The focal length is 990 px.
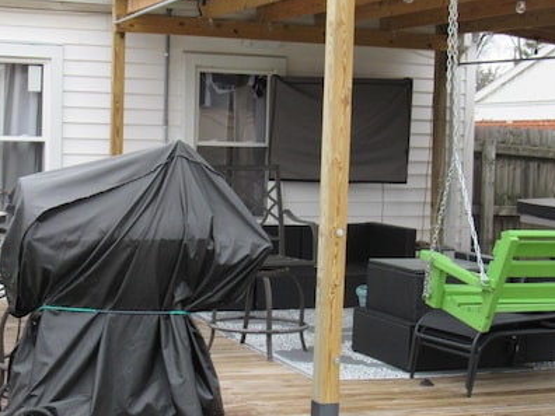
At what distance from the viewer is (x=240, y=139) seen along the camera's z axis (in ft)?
27.3

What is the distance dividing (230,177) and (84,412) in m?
4.10

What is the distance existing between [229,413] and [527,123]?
16682 millimetres

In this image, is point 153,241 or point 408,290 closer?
point 153,241

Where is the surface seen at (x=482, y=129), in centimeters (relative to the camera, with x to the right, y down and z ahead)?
(222, -85, 1080)

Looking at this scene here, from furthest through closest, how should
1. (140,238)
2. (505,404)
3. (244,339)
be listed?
1. (244,339)
2. (505,404)
3. (140,238)

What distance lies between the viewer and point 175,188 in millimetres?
4067

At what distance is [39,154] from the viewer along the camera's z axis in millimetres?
7727

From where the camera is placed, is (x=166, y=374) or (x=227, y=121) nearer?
(x=166, y=374)

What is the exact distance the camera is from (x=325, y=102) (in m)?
4.12

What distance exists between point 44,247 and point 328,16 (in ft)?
4.83

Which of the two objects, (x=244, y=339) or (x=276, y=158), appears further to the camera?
(x=276, y=158)

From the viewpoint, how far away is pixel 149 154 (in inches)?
163

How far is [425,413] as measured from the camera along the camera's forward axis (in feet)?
15.4

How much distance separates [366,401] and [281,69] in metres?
4.14

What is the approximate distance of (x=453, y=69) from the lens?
13.8ft

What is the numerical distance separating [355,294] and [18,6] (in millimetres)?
3394

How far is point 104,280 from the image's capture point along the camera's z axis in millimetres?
3844

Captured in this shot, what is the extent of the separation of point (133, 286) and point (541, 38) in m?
6.00

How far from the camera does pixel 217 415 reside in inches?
160

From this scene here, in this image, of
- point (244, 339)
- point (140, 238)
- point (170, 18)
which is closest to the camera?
point (140, 238)

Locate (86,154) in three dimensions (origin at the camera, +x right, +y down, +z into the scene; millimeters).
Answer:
(-1504, -418, 7789)

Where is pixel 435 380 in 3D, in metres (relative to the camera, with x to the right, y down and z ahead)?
(0.86, 0.94, 5.39)
